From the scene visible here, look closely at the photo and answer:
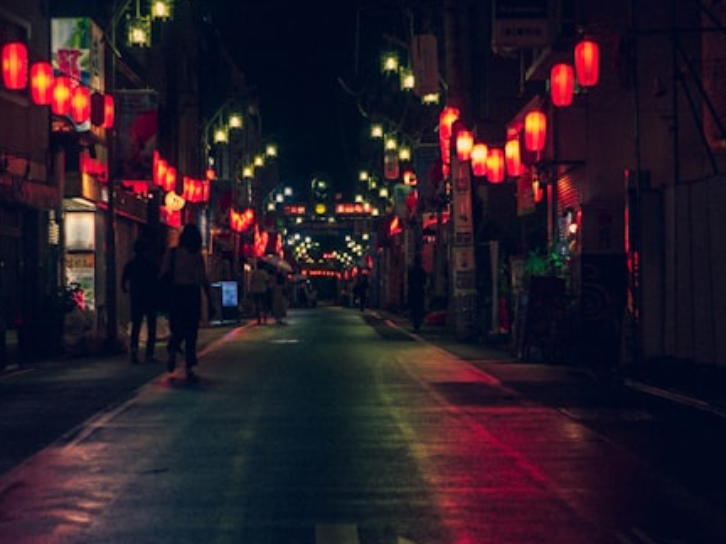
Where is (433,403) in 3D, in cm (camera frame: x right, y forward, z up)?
(96, 2009, -178)

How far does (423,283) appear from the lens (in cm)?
5148

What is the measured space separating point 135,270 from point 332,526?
21806 mm

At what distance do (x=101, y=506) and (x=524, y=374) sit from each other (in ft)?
52.9

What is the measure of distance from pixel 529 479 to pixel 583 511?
5.74 feet

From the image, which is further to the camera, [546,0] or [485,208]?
[485,208]

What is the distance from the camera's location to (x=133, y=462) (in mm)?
13529

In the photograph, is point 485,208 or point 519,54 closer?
point 519,54

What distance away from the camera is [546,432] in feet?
53.6

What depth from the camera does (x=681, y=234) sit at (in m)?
23.8

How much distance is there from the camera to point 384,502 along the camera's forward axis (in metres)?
11.1

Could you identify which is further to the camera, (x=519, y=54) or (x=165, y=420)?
(x=519, y=54)

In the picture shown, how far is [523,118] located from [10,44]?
12974 millimetres

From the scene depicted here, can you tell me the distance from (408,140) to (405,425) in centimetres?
5699

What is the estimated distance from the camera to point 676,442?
607 inches

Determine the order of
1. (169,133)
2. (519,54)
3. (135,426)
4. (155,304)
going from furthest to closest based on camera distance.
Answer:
(169,133) → (519,54) → (155,304) → (135,426)

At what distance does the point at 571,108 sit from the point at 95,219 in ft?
43.3

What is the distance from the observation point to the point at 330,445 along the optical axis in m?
14.9

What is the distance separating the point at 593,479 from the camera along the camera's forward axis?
12.5 metres

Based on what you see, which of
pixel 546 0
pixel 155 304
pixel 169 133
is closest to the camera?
pixel 155 304

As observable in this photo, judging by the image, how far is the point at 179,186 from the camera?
54364 mm

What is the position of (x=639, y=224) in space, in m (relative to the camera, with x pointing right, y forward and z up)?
(4.79, 25.93, 0.81)

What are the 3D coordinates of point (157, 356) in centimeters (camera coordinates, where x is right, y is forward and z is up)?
(-471, 3393, -193)
